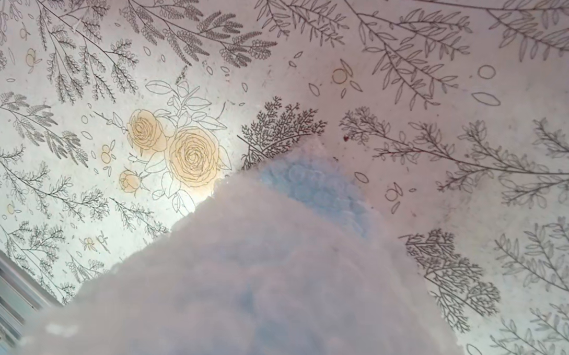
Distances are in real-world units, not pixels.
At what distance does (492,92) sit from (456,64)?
19 millimetres

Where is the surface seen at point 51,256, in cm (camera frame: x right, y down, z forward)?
(-20.7, 6.7, 27.8)

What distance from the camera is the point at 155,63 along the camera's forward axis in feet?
0.718

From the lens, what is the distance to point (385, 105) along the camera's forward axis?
19.7 cm

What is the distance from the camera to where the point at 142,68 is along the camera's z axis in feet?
0.727

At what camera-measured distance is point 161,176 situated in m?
0.236

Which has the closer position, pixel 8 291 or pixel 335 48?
pixel 335 48

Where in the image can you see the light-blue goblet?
(312, 186)

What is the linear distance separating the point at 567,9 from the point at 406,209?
0.333 feet

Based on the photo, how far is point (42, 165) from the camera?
0.853 ft

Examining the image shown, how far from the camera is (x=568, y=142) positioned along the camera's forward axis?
0.187m

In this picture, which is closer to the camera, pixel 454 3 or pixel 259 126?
pixel 454 3

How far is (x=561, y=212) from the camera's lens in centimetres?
19.3

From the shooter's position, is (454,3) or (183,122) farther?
(183,122)

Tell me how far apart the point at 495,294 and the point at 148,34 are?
0.237m

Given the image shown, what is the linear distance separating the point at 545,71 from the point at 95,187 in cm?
27.1

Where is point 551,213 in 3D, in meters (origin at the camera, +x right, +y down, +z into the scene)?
(0.116, 0.014, 0.194)

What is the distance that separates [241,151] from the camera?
0.219m
